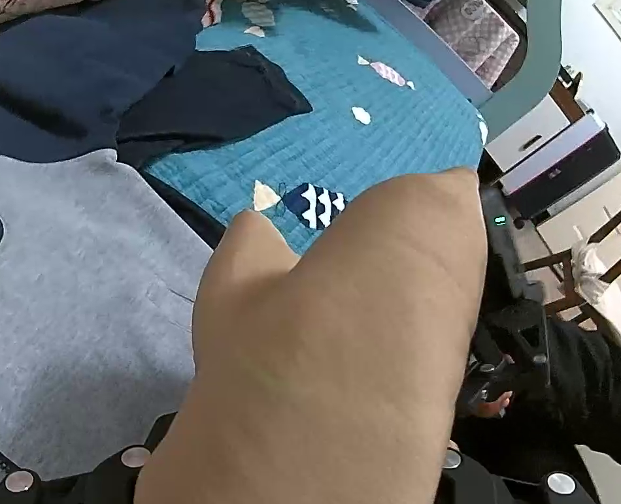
The distance between the lens and the tan garment at pixel column 321, row 383 is 70 millimeters.
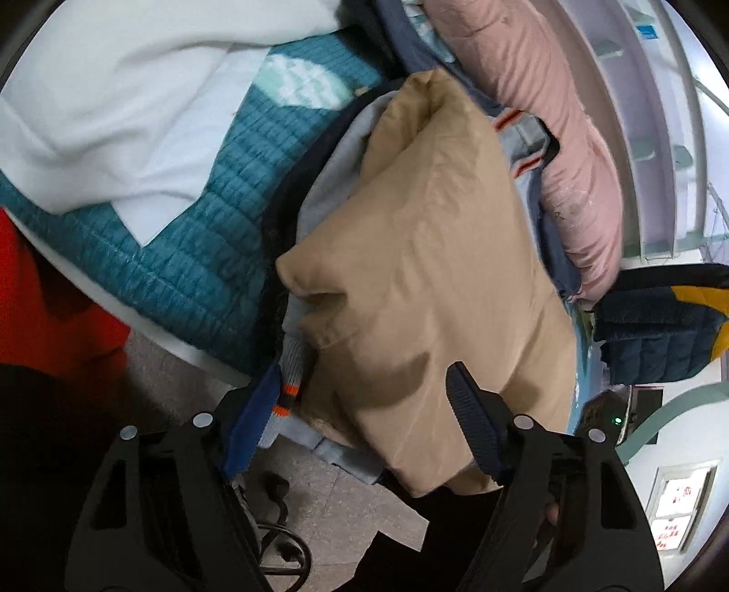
The distance between the lens and the teal quilted cover at pixel column 200, row 255 is 123 millimeters.
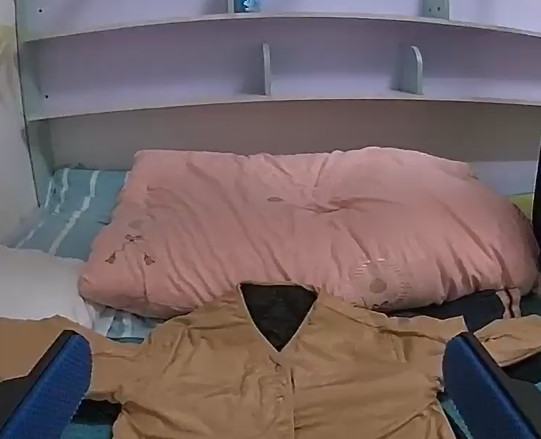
The distance between the lens and the pink quilt at pixel column 311, row 230 is 875 millimeters.
